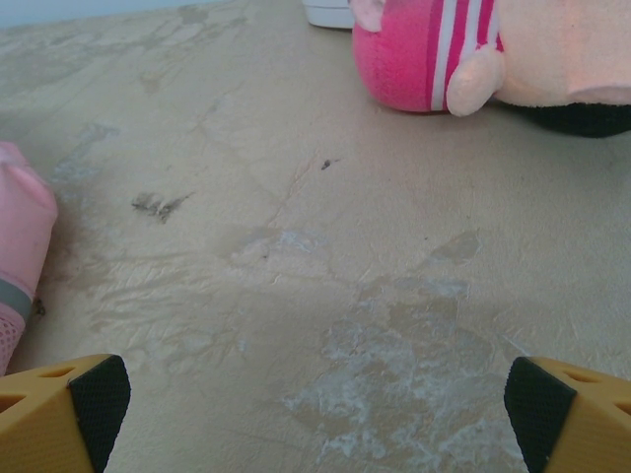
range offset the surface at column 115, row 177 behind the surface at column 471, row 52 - 4.3 cm
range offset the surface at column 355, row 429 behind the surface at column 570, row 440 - 6.5 cm
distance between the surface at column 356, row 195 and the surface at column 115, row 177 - 14.2 cm
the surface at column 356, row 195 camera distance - 20.4 cm
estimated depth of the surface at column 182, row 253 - 19.0 cm
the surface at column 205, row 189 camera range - 21.5 cm
